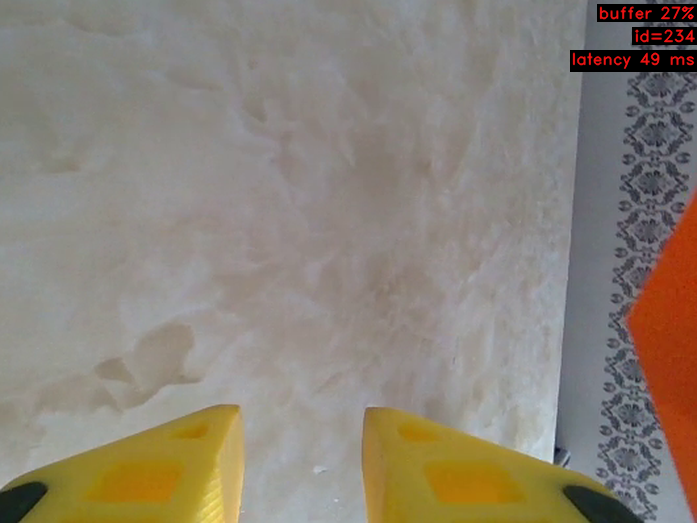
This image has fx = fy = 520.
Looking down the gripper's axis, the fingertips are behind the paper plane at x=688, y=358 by 13.1 cm.
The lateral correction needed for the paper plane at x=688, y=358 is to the right.
